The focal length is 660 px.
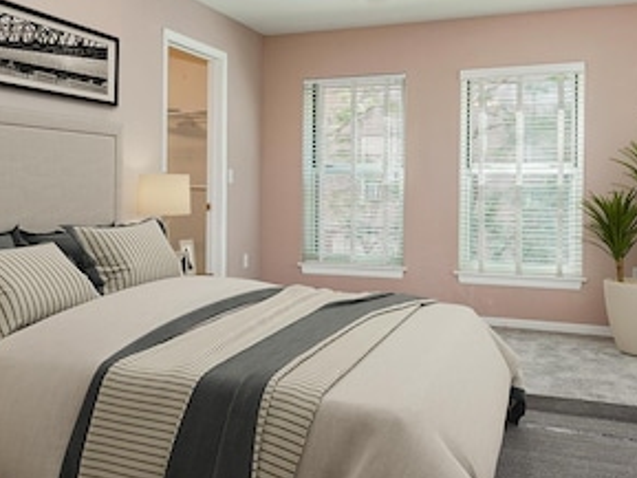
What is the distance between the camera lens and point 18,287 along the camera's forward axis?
2602mm

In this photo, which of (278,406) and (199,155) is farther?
(199,155)

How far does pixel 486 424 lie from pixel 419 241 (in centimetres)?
362

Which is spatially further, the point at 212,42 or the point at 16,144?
the point at 212,42

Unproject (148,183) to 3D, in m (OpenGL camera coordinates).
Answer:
(-1.10, 0.36, -4.20)

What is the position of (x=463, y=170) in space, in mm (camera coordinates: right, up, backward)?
(1235, 596, -5635)

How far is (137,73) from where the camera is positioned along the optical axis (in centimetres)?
430

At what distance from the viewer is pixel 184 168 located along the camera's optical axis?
588 cm

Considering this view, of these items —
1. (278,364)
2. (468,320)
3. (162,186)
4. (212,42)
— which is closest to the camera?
(278,364)

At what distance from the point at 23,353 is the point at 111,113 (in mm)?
2227

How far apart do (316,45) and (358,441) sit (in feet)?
15.7

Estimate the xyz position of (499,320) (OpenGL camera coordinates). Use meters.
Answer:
(1.51, -0.67, -5.67)

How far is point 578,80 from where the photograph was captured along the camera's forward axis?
5.29 metres

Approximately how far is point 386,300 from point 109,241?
145 centimetres

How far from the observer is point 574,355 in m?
4.76

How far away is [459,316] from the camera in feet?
10.0

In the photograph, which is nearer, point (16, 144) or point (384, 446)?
point (384, 446)

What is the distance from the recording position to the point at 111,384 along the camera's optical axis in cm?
204

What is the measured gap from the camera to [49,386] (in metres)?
2.11

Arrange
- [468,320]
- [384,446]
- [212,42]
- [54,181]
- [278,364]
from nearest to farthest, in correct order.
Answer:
1. [384,446]
2. [278,364]
3. [468,320]
4. [54,181]
5. [212,42]

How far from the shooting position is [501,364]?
117 inches

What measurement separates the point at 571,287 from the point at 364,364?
12.4ft

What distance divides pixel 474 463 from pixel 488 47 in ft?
14.2
